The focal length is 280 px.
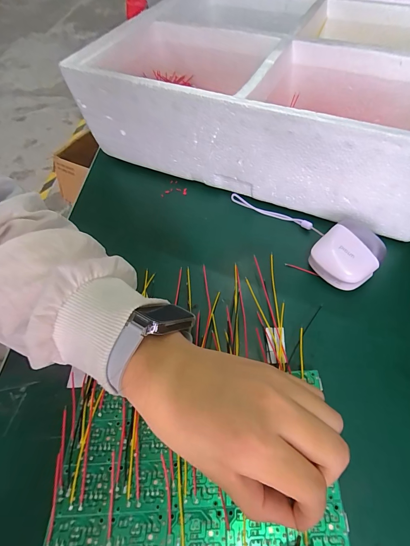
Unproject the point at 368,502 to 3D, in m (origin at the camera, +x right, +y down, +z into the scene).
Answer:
(0.107, 0.149, 0.167)

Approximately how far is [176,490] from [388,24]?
56.0 cm

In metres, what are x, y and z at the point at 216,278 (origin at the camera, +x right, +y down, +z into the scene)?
(0.014, 0.005, 0.274)

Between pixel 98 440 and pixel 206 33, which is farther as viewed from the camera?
pixel 206 33

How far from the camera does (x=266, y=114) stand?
22.8cm

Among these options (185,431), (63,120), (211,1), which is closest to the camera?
(185,431)

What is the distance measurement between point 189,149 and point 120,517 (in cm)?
30.6

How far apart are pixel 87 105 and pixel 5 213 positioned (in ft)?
0.541

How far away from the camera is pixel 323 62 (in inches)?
11.70

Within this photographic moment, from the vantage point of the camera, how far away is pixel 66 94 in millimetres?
2190

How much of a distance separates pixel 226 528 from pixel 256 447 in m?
0.082

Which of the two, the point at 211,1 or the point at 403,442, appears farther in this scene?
the point at 211,1

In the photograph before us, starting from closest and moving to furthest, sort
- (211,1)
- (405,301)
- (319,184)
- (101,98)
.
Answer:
(405,301)
(319,184)
(101,98)
(211,1)

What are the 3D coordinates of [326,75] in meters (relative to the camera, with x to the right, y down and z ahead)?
(0.140, -0.225, 0.304)

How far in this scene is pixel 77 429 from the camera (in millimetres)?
207

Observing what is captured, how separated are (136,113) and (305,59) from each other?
0.197 meters

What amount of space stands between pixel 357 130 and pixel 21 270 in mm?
265

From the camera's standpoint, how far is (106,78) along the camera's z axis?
28.9cm

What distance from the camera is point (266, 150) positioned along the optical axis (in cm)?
25.5

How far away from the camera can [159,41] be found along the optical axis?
393 millimetres

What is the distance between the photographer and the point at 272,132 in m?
0.238

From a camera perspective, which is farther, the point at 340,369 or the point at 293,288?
the point at 293,288

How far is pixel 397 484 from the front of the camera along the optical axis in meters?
0.168
